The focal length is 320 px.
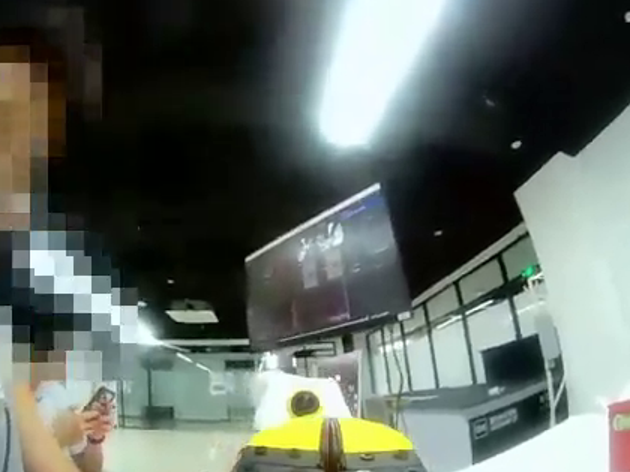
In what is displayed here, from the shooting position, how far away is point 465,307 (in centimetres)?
427.7

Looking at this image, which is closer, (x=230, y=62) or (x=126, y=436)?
(x=230, y=62)

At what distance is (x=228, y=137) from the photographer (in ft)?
6.971

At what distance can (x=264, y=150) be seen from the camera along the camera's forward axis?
89.36 inches

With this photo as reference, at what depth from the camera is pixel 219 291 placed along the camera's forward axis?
427.4cm

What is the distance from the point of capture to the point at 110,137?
1933 millimetres

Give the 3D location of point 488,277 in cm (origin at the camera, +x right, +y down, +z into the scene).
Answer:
(238.6, 54.1, 389.8)

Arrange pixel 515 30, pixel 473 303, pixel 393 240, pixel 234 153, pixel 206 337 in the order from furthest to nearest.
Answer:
pixel 206 337, pixel 473 303, pixel 234 153, pixel 515 30, pixel 393 240

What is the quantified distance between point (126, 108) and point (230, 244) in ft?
6.150

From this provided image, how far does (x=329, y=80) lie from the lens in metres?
1.788

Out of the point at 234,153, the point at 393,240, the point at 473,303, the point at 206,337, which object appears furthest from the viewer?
the point at 206,337

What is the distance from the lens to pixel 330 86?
5.665 ft

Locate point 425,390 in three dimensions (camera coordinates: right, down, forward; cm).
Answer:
(186.5, 260.1, 470.3)

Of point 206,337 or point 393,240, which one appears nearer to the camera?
point 393,240

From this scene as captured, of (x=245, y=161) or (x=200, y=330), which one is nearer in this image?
(x=245, y=161)

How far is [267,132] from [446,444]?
2664 mm

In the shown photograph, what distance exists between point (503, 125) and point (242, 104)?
1.900 m

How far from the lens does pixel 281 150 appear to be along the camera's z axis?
2274 mm

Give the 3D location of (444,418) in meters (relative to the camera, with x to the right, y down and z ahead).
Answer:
(0.979, 1.372, 1.971)

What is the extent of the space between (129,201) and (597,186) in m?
4.061

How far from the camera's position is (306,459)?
0.069 meters

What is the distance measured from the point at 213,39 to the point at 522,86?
6.576 ft

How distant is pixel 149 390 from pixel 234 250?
3.424 meters
